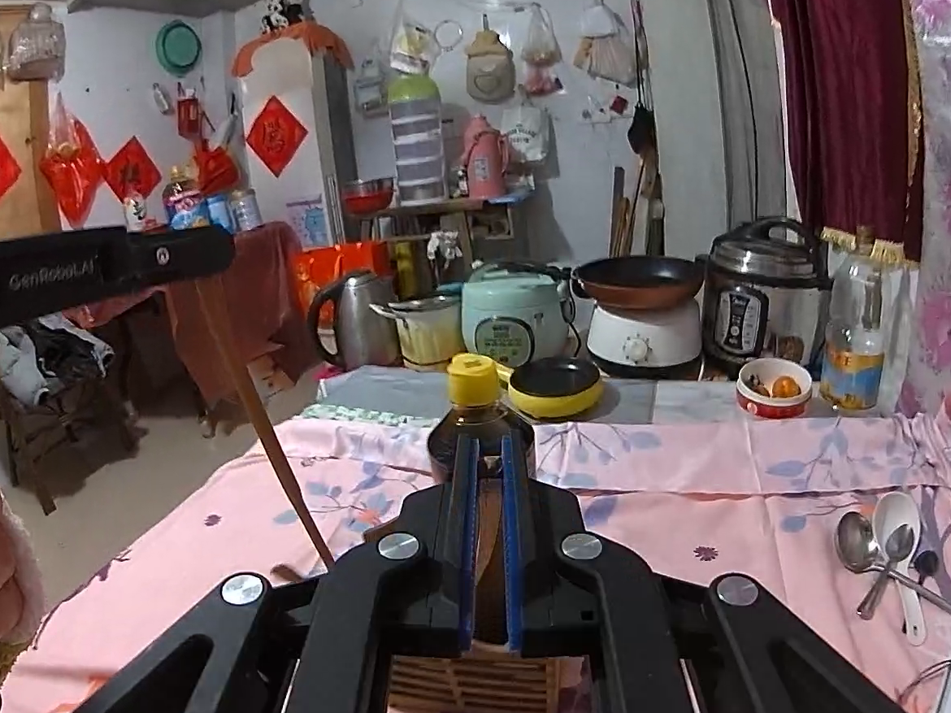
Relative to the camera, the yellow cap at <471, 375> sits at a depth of 31.5 centimeters.
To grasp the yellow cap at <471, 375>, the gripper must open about 3.2 centimeters.
